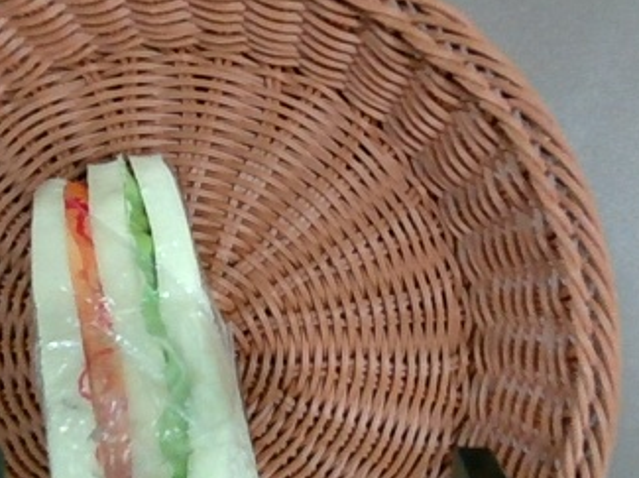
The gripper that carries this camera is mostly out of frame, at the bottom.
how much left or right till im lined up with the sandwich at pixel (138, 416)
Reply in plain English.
In the left-right direction, the sandwich at pixel (138, 416) is displaced from the claw by 2.7 cm to the left.
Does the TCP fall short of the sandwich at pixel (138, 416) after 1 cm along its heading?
yes
